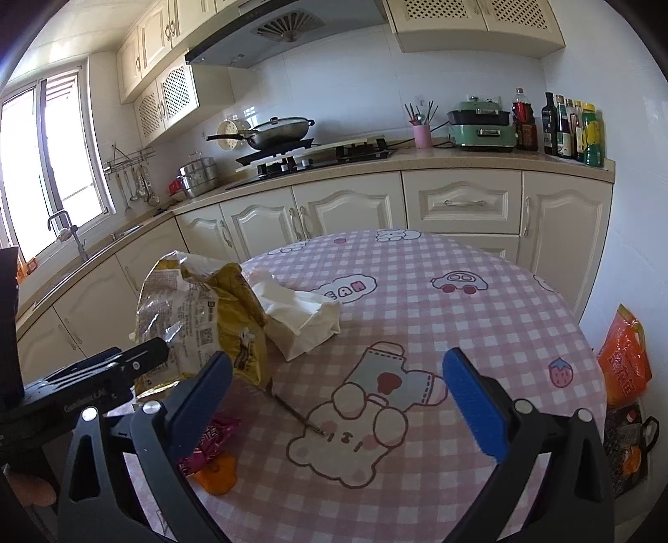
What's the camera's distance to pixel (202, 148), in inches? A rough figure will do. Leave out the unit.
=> 61
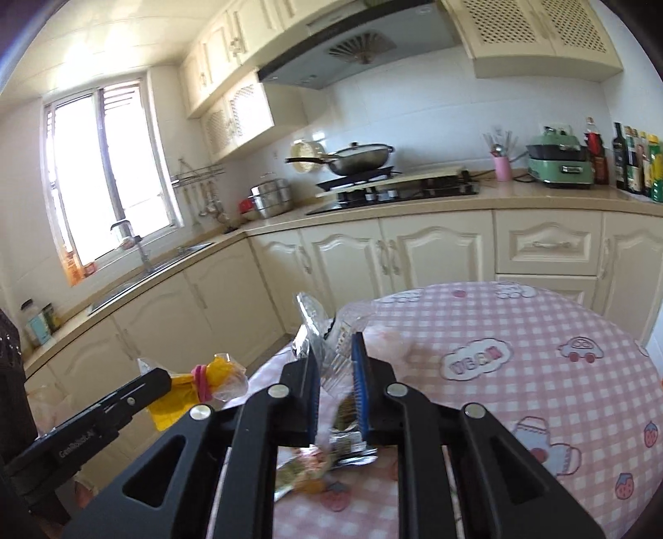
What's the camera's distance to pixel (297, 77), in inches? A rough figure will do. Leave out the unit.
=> 40
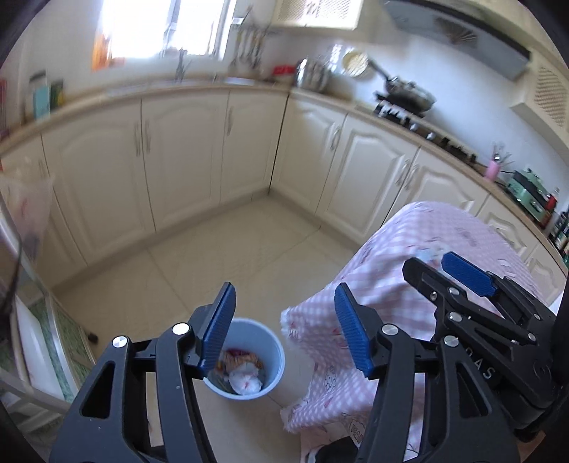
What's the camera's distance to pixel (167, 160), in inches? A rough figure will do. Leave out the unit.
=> 33
